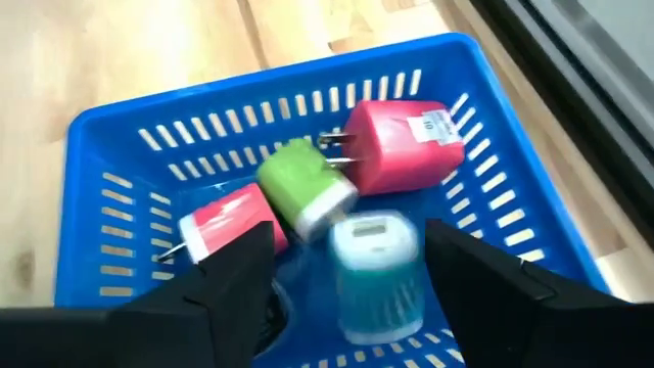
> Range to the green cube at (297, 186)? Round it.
The camera is 14cm from the green cube at (297, 186).
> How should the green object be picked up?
Grip it gently by its sides and lift it straight up, avoiding the items next to it.
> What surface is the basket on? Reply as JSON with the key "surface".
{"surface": "light wooden surface"}
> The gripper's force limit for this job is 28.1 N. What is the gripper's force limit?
28.1 N
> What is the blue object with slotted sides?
A plastic basket
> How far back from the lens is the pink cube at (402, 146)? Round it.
13cm, roughly.
